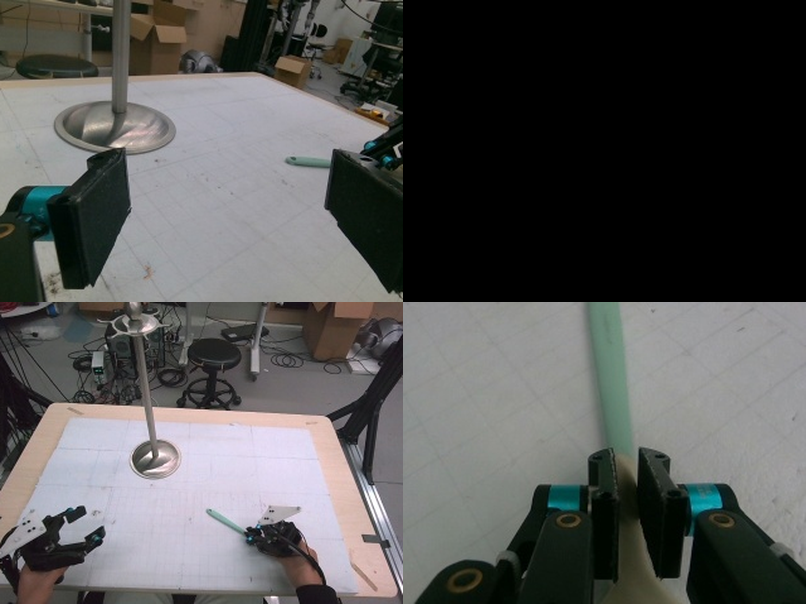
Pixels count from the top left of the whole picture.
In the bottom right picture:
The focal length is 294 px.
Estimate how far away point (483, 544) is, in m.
0.10
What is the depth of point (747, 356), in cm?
13.9
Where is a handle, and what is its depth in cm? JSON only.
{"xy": [611, 376], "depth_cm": 13.3}
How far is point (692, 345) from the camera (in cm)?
14.1
